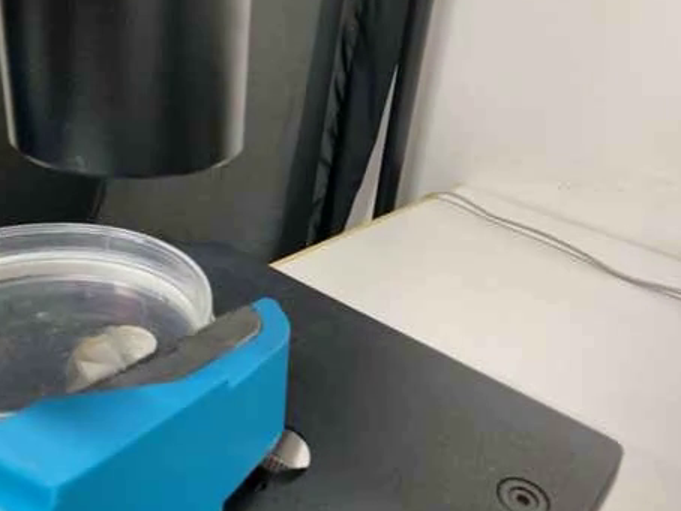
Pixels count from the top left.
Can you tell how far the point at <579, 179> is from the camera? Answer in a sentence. I'd estimate 30.3 inches.
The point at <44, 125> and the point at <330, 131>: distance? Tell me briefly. roughly 32.3 inches
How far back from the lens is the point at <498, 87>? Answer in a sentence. It's roughly 31.1 inches from the lens.
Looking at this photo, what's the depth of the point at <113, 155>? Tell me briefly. 4.5 inches from the camera.
